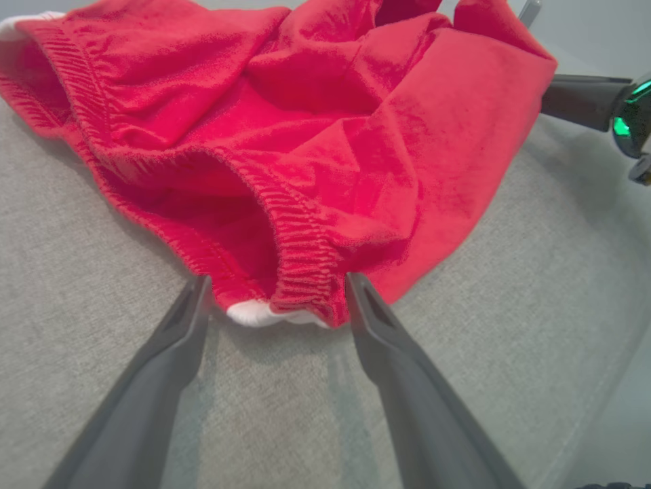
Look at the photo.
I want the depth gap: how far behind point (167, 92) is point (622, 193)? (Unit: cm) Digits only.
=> 12.3
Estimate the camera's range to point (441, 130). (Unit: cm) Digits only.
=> 17.2
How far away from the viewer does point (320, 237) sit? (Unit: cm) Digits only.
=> 10.1
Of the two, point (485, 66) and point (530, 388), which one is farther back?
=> point (485, 66)
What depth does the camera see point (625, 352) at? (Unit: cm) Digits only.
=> 18.0
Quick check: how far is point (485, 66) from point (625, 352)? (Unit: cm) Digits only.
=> 16.6
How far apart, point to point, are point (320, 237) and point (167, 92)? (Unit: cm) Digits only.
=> 11.2
